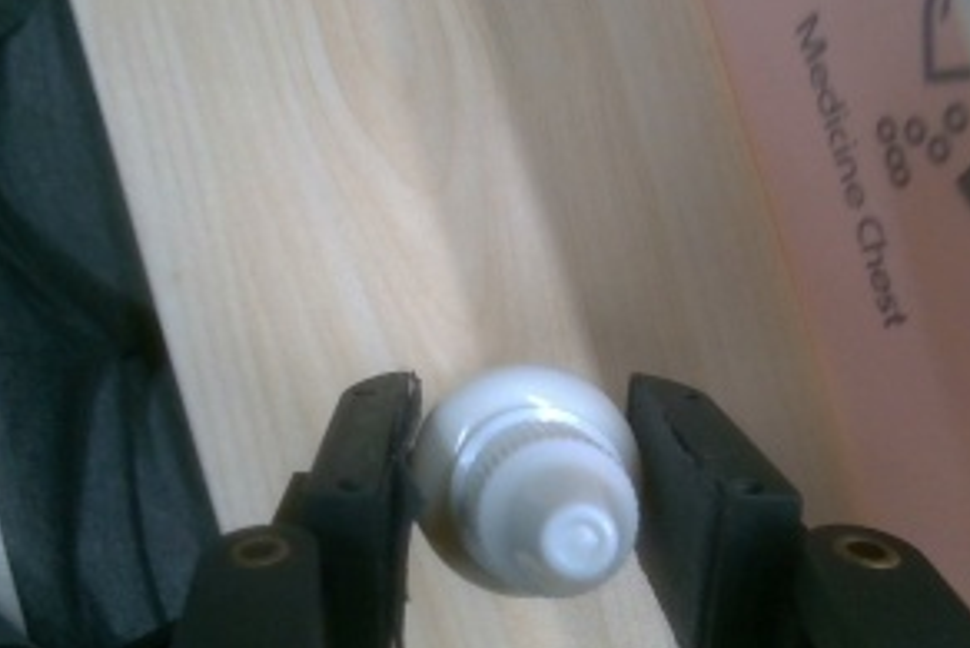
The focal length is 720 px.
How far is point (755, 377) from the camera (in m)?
0.159
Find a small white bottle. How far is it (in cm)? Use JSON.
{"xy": [526, 450], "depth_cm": 7.9}
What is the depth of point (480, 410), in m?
0.089
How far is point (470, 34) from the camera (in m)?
0.154
